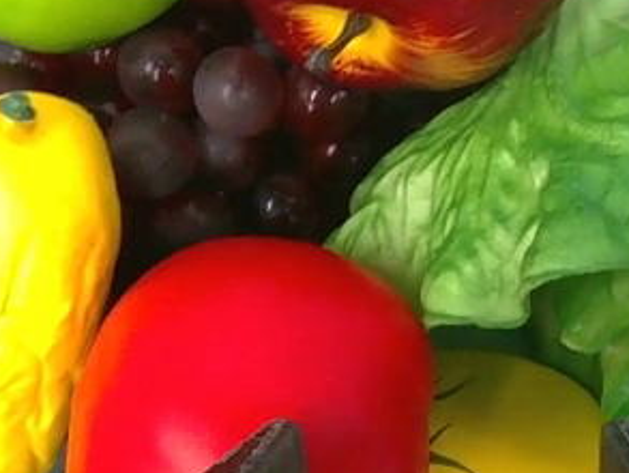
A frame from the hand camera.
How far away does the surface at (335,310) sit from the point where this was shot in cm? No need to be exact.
17 cm.
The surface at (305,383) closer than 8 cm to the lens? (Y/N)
N.
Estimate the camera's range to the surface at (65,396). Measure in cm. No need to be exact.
21 cm.
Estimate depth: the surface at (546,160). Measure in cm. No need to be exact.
17 cm.
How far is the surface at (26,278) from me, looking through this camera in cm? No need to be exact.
19 cm.
